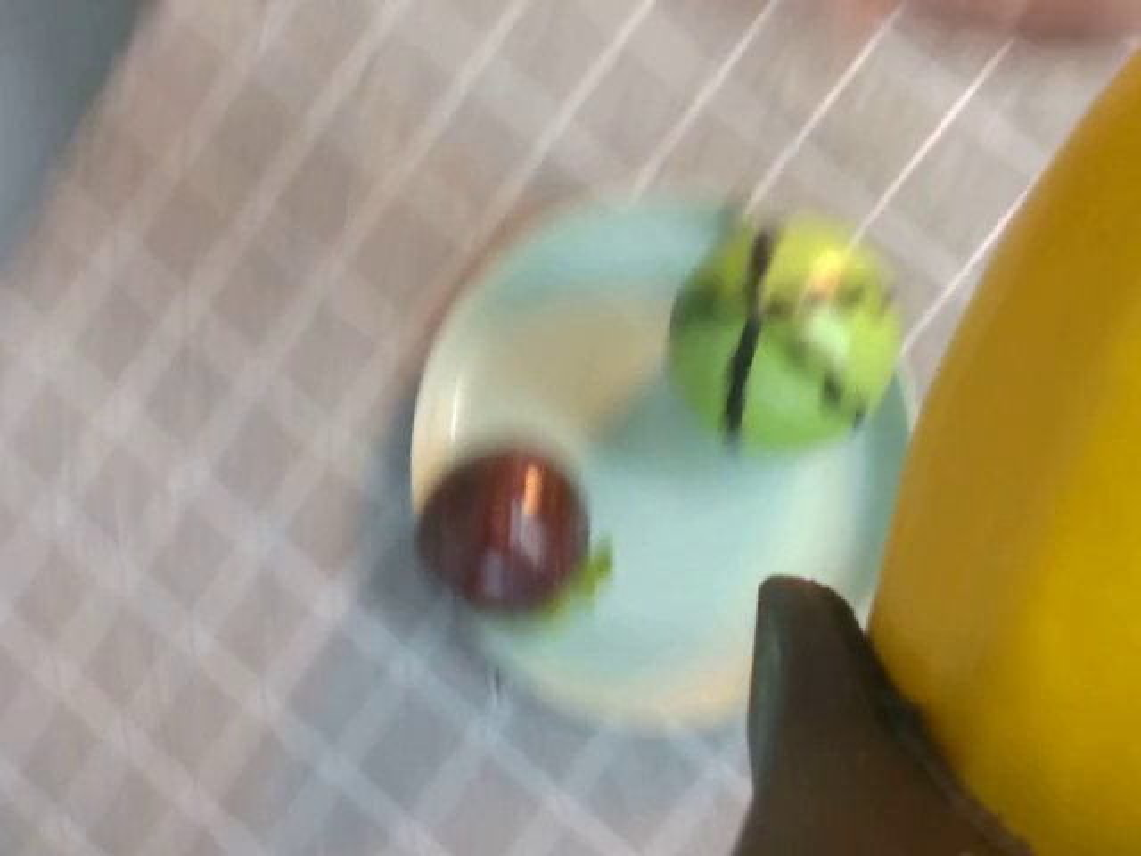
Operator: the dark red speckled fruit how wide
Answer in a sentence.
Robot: That'd be about 2.4 inches.
